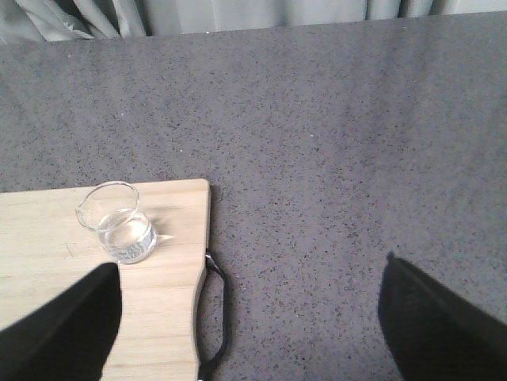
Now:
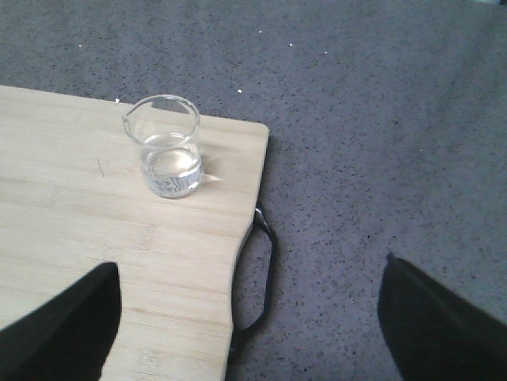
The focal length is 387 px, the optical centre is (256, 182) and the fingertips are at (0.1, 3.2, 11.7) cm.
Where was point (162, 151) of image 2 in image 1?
[115, 229]
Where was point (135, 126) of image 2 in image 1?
[86, 216]
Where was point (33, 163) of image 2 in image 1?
[12, 260]
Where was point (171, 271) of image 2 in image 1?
[141, 327]
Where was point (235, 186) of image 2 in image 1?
[186, 240]
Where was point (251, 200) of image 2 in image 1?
[200, 249]
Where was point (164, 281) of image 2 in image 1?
[136, 336]
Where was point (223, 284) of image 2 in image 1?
[186, 328]
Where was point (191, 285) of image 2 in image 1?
[159, 335]
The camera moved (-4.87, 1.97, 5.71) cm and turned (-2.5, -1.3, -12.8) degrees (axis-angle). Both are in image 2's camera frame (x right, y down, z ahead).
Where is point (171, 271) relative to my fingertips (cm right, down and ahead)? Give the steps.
Match in image 1: (141, 327)
Lens distortion: small
Corrected for the turn = (141, 327) rotated by (2.5, 1.3, 12.8) degrees = (125, 280)
Disparity in x = 125 - 171 = -46 px
Pixels from centre = 125 - 256 = -131 px
Depth = (focal length × move right - pixels from centre × move ahead) / disparity = (387 × (-4.87) - (-131) × 5.71) / (-46) = (-1884.69 - (-748.01)) / (-46) = -1136.68 / (-46) = 24.7 cm
Right of the camera = (x - centre x) × depth / focal length = (171 - 256) × 24.7 / 387 = -5.4 cm
Down from the camera = (y - centre y) × depth / focal length = (271 - 182) × 24.7 / 387 = 5.7 cm
From the fingertips = (right, down, depth) - fingertips = (-5.4, 5.7, 24.7) - (0.1, 3.2, 11.7) = (-5.5, 2.5, 13.0) cm
Between the fingers? no
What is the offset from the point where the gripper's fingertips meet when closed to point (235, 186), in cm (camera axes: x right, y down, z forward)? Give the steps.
Match in image 1: (186, 240)
Lens distortion: small
Corrected for the turn = (186, 240) rotated by (2.5, 1.3, 12.8) degrees = (186, 207)
Disparity in x = 186 - 235 = -49 px
Pixels from centre = 186 - 256 = -70 px
Depth = (focal length × move right - pixels from centre × move ahead) / disparity = (387 × (-4.87) - (-70) × 5.71) / (-49) = (-1884.69 - (-399.7)) / (-49) = -1484.99 / (-49) = 30.3 cm
Right of the camera = (x - centre x) × depth / focal length = (235 - 256) × 30.3 / 387 = -1.6 cm
Down from the camera = (y - centre y) × depth / focal length = (186 - 182) × 30.3 / 387 = 0.3 cm
From the fingertips = (right, down, depth) - fingertips = (-1.6, 0.3, 30.3) - (0.1, 3.2, 11.7) = (-1.7, -2.9, 18.6) cm
Between the fingers? no
